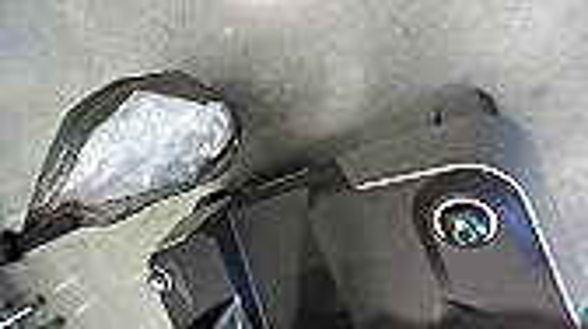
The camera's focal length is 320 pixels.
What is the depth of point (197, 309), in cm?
58.2
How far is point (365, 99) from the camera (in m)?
0.591
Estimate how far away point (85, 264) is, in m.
1.400
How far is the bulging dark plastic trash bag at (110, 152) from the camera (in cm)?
45.6
